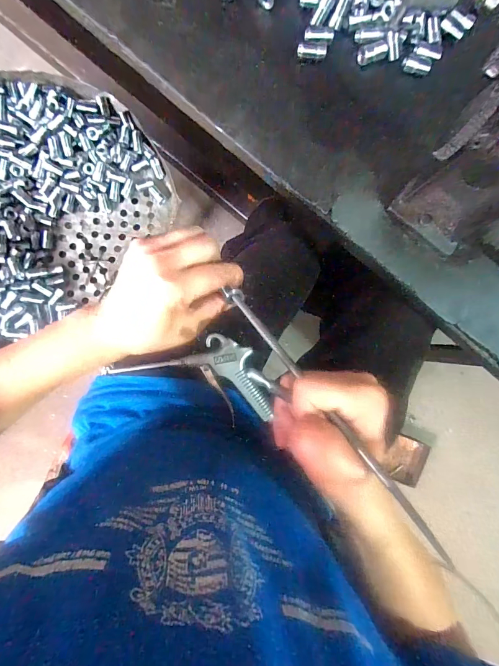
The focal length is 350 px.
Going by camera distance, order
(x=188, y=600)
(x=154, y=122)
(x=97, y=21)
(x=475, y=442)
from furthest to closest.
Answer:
(x=475, y=442) → (x=154, y=122) → (x=97, y=21) → (x=188, y=600)

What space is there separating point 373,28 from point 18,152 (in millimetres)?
462

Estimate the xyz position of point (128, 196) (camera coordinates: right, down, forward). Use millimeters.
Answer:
(-183, -208, 535)

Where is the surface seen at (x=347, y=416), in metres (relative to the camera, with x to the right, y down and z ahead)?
(0.057, 0.049, 0.206)

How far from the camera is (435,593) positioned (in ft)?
0.967

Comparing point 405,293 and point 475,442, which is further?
point 475,442

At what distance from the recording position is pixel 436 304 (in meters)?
0.377

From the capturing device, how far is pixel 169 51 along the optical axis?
1.144ft

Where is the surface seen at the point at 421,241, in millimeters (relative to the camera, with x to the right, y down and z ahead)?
(180, -95, 369)

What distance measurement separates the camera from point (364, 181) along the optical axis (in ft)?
1.193

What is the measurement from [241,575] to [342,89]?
43.2cm

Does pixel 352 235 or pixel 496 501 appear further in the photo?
pixel 496 501

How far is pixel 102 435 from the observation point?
420 mm

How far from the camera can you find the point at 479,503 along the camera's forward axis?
3.347 ft

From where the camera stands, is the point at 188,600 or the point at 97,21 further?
the point at 97,21

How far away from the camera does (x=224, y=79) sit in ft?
1.153

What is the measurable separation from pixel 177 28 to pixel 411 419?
101.7cm

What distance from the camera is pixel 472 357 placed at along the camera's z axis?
1.336 feet

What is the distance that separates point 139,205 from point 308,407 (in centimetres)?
45.7

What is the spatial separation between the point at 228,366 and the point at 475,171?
0.318 meters

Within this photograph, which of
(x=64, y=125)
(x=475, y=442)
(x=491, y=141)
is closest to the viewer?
(x=491, y=141)

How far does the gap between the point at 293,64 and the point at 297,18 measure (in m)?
0.044

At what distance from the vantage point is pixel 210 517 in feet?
0.823
